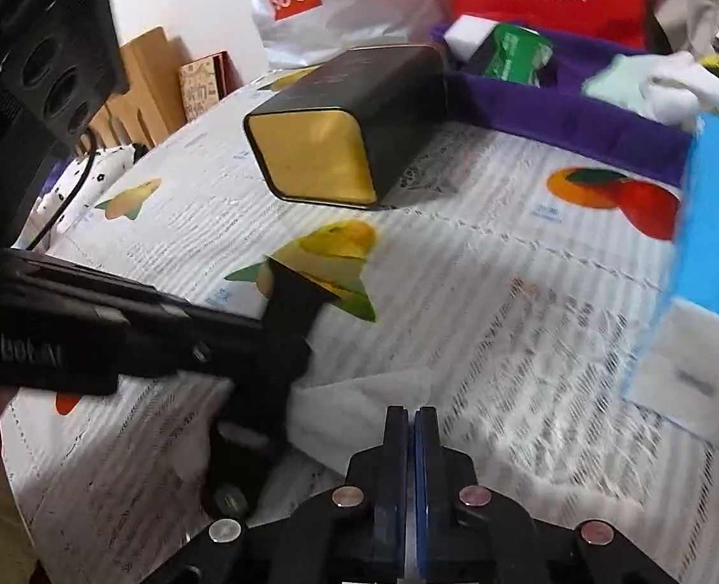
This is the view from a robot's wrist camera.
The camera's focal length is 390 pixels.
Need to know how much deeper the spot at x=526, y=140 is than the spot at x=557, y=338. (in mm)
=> 96 mm
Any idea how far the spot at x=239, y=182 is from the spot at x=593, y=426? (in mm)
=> 269 mm
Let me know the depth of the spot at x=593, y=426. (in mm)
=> 107 mm
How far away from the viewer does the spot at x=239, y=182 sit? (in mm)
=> 276 mm
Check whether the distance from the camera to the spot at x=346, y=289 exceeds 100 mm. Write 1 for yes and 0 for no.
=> 1
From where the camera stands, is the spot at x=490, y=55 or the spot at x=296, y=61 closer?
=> the spot at x=490, y=55
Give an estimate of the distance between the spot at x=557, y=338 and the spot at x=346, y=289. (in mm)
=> 93 mm
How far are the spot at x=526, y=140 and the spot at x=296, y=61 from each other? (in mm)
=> 378 mm
